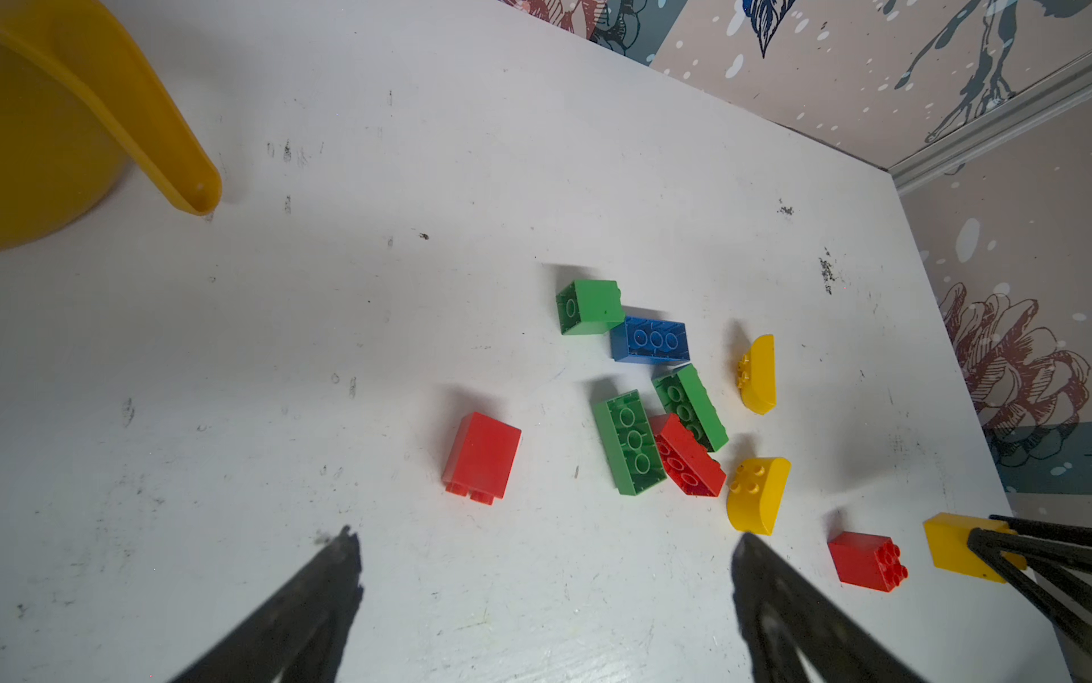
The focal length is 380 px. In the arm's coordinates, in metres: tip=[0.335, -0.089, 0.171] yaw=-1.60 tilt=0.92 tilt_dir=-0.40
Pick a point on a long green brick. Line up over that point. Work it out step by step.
Long green brick: pixel (680, 390)
Spot straight below the gripper: (430, 516)
Offset right in the picture ≈ 0.182 m
Offset up in the picture ≈ 0.083 m
Picture right, in the arm's axes = (cos(yaw), sin(yaw)) = (cos(-1.60), sin(-1.60)) = (-0.029, -1.000)
Picture up, in the arm's axes = (-sin(yaw), cos(yaw)) = (1.000, -0.029)
Move = offset right × picture right + offset up × picture up = 0.182 × (-0.029, -1.000) + 0.083 × (1.000, -0.029) = (0.078, -0.184) m
Target = tip + move = (0.335, -0.089) + (0.078, -0.184) = (0.413, -0.273) m
Distance to move = √(0.078² + (-0.184)²) = 0.200 m
Already lined up (within 0.02 m)? 0.200 ≥ 0.02, so no
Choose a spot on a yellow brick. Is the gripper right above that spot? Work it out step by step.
Yellow brick: pixel (950, 527)
Spot straight below the gripper: (430, 516)
Offset right in the picture ≈ 0.371 m
Offset up in the picture ≈ -0.013 m
Picture right, in the arm's axes = (cos(yaw), sin(yaw)) = (cos(-1.60), sin(-1.60)) = (-0.029, -1.000)
Picture up, in the arm's axes = (-sin(yaw), cos(yaw)) = (1.000, -0.029)
Move = offset right × picture right + offset up × picture up = 0.371 × (-0.029, -1.000) + (-0.013) × (1.000, -0.029) = (-0.024, -0.371) m
Target = tip + move = (0.335, -0.089) + (-0.024, -0.371) = (0.311, -0.460) m
Distance to move = √((-0.024)² + (-0.371)²) = 0.372 m
Lined up (within 0.02 m)? 0.372 ≥ 0.02, so no
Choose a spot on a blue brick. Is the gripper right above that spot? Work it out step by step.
Blue brick: pixel (650, 342)
Spot straight below the gripper: (430, 516)
Offset right in the picture ≈ 0.158 m
Offset up in the picture ≈ 0.118 m
Picture right, in the arm's axes = (cos(yaw), sin(yaw)) = (cos(-1.60), sin(-1.60)) = (-0.029, -1.000)
Picture up, in the arm's axes = (-sin(yaw), cos(yaw)) = (1.000, -0.029)
Move = offset right × picture right + offset up × picture up = 0.158 × (-0.029, -1.000) + 0.118 × (1.000, -0.029) = (0.113, -0.161) m
Target = tip + move = (0.335, -0.089) + (0.113, -0.161) = (0.448, -0.250) m
Distance to move = √(0.113² + (-0.161)²) = 0.197 m
Lined up (within 0.02 m)? 0.197 ≥ 0.02, so no
